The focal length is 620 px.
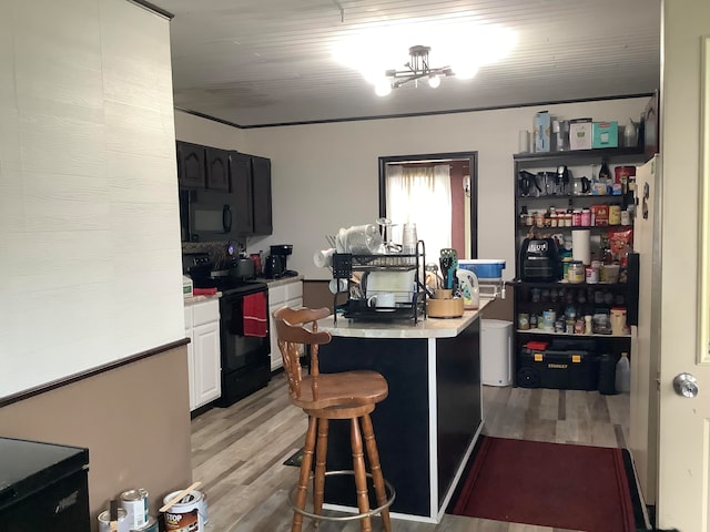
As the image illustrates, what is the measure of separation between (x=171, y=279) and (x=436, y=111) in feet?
11.7

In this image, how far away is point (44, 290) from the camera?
2.27 meters

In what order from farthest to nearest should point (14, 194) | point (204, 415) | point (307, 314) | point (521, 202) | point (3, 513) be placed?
point (521, 202)
point (204, 415)
point (307, 314)
point (14, 194)
point (3, 513)

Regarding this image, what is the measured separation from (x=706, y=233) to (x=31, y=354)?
2.24m

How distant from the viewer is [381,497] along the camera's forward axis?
2656 millimetres

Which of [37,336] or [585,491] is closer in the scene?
[37,336]

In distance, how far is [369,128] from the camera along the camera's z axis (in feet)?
19.8

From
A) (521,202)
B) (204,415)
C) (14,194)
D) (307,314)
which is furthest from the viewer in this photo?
(521,202)

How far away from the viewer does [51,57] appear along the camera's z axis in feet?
7.59

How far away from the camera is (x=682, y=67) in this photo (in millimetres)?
1729

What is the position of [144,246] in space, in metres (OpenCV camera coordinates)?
(-0.95, -0.09, 2.81)

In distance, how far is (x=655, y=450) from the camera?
2822 millimetres

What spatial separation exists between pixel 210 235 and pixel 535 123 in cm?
297

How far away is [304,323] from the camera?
9.07 feet

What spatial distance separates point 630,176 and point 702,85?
3705mm

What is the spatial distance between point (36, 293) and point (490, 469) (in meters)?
2.57

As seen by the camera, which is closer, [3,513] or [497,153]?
[3,513]

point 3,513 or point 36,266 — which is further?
point 36,266

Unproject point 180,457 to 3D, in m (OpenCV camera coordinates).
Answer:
(-0.87, 0.95, 3.09)

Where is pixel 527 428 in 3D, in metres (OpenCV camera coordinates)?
(1.18, 1.12, 4.25)

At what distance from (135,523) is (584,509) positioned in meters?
2.09

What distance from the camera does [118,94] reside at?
2652 mm

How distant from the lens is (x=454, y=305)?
3188mm
